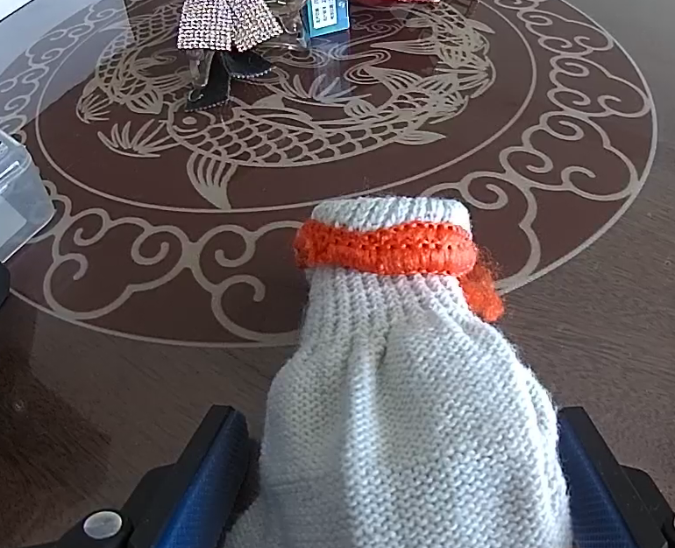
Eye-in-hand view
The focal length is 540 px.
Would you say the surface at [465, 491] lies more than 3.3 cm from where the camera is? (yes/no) Yes
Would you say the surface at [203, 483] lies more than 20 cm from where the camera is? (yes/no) No
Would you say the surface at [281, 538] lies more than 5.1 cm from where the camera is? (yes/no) Yes
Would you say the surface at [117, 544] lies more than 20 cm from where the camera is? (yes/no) No
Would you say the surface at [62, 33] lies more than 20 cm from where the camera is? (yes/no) Yes
